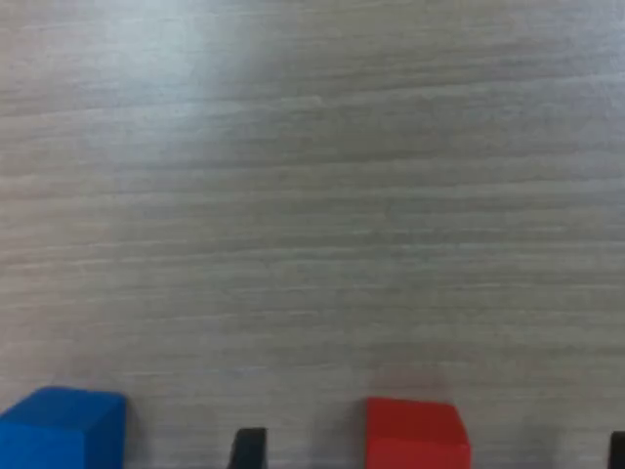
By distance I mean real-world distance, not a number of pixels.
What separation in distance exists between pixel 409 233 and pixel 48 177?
0.340 feet

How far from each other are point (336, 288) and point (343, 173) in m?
0.03

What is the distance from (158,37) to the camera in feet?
0.54

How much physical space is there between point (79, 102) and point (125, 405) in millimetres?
88

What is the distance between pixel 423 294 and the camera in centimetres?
16.7

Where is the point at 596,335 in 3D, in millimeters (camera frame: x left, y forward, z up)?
(-78, 165, -27)

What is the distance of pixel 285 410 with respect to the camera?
17.4 cm

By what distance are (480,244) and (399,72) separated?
0.05 metres

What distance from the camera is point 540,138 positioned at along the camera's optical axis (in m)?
0.16

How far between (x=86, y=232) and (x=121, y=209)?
0.01m

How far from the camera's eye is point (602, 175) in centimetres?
16.0

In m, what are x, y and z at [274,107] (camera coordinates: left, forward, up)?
(0.010, 0.164, 0.035)

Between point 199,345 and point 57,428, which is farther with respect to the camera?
point 199,345

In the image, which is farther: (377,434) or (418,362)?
(418,362)

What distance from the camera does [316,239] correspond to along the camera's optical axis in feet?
0.55

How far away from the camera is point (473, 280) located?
16.6 centimetres

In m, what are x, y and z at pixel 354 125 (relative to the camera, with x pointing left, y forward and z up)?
(-0.012, 0.163, 0.030)

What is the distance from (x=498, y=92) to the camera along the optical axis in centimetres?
15.9

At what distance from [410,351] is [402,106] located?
0.07m

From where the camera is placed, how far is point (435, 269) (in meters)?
0.17
